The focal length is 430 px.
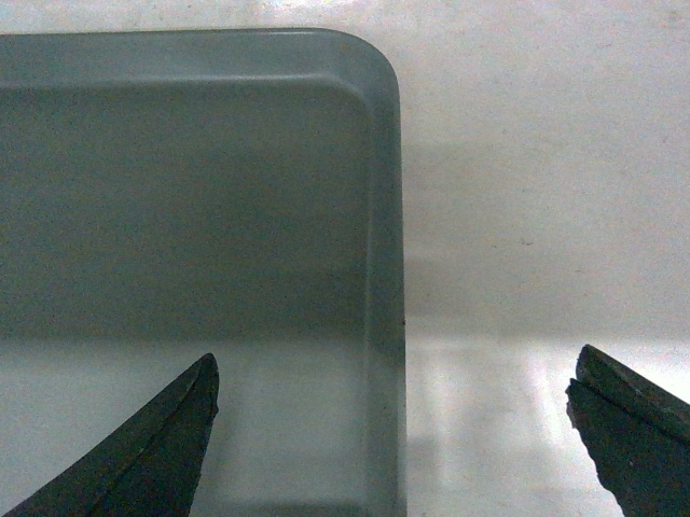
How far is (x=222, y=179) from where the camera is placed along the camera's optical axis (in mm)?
153

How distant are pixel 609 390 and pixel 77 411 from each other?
0.425 ft

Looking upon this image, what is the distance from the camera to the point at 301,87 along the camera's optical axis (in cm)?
17.2

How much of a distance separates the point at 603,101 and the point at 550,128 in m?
0.03

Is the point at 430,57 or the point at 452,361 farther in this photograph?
the point at 430,57

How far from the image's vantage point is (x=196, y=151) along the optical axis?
0.527 feet

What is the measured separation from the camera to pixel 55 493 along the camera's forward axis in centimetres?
6.3

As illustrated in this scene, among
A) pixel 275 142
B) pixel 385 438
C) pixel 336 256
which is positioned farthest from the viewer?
pixel 275 142

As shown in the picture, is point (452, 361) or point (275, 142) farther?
point (275, 142)

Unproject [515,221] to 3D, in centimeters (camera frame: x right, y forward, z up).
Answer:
(5.5, 14.5, 1.5)

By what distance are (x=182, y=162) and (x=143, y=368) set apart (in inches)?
3.07

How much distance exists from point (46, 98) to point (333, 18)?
0.13 meters

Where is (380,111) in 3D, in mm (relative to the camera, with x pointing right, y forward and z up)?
(11, 163, 58)

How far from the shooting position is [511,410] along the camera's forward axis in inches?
4.56

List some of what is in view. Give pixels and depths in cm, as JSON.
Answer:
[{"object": "tray", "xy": [193, 193], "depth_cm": 15.1}]

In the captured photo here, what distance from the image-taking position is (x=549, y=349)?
0.12 m

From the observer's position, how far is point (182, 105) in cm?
17.2

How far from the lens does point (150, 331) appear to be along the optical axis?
0.414ft
